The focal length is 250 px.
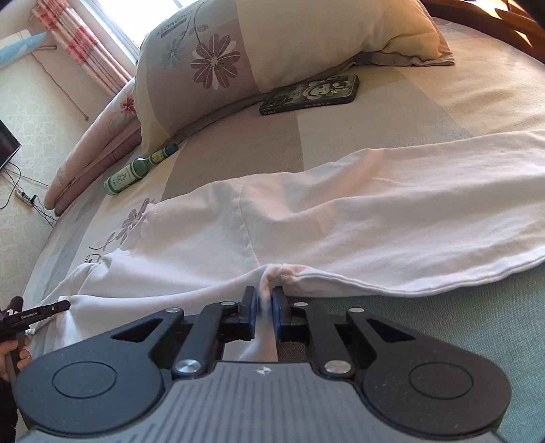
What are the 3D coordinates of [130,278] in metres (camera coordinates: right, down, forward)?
(-0.153, 0.051, 0.260)

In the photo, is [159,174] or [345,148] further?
[159,174]

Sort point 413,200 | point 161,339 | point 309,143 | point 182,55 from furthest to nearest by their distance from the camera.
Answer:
1. point 182,55
2. point 309,143
3. point 413,200
4. point 161,339

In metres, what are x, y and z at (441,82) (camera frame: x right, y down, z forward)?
(0.234, -0.199, 0.226)

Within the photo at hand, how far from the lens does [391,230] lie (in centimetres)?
16.1

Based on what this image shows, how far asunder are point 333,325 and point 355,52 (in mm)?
422

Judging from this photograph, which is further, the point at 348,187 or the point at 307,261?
the point at 348,187

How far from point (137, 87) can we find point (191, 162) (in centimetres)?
29.5

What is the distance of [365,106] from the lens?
27.5 centimetres

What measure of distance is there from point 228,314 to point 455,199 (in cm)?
16.9

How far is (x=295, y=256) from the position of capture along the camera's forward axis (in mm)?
187

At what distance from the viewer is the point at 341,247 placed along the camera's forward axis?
0.173m

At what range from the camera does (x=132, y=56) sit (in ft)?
6.270

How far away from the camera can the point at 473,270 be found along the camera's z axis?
0.111 meters

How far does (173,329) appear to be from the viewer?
0.079 metres

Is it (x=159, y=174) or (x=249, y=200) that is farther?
(x=159, y=174)

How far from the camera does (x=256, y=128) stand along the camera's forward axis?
1.224 ft

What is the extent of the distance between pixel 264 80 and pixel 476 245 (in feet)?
1.345

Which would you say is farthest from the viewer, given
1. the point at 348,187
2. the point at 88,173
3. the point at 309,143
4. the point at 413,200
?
the point at 88,173

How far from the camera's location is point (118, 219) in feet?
1.544

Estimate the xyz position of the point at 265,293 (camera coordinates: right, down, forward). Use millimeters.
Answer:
(1, 33, 139)

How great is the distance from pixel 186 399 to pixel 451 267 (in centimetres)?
14.9

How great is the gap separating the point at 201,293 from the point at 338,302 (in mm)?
93
